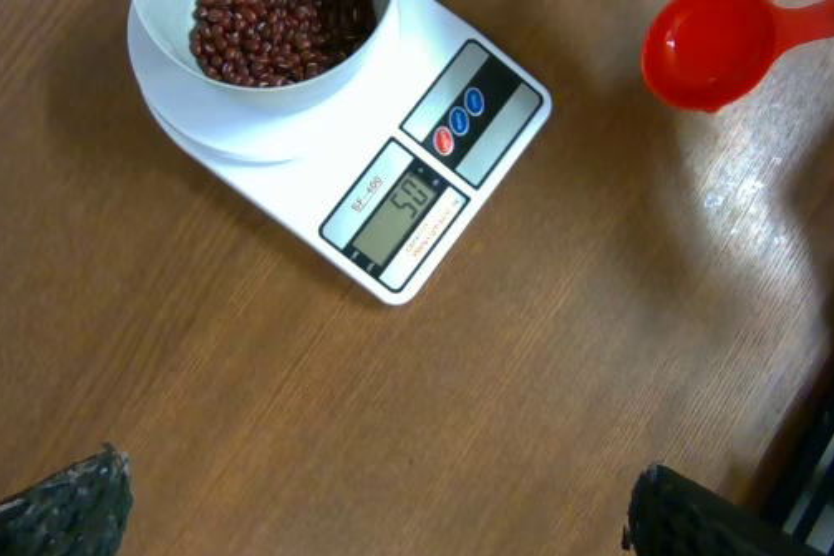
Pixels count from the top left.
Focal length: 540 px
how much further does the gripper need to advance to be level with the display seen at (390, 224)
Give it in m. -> 0.210 m.
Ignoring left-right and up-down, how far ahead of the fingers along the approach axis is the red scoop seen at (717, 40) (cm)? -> 22.5 cm.
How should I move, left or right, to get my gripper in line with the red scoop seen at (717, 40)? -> Right.
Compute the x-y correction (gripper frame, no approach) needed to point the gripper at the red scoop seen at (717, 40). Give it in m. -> 0.163 m to the right / 0.071 m up.
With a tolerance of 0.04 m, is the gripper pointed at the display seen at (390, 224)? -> Yes.
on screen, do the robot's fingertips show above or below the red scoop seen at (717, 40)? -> Below.
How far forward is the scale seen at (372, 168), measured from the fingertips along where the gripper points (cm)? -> 22.4 cm.
